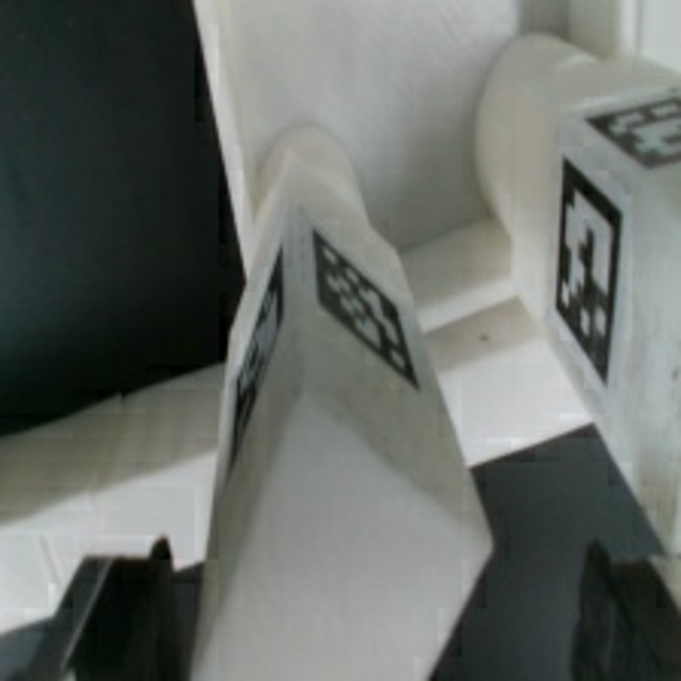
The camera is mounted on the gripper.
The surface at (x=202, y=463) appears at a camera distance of 0.133 m.
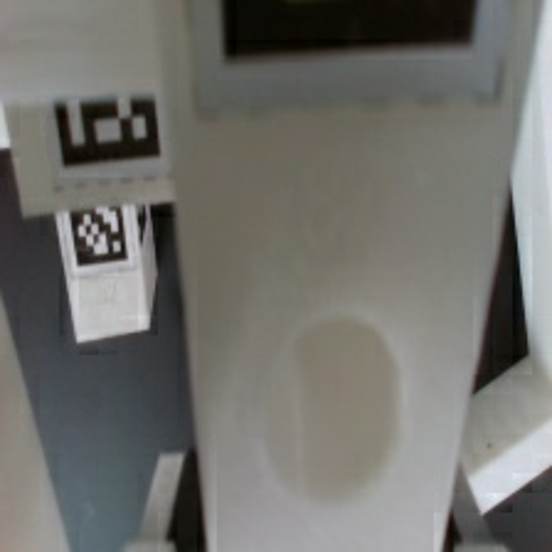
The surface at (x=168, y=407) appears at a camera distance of 0.222 m.
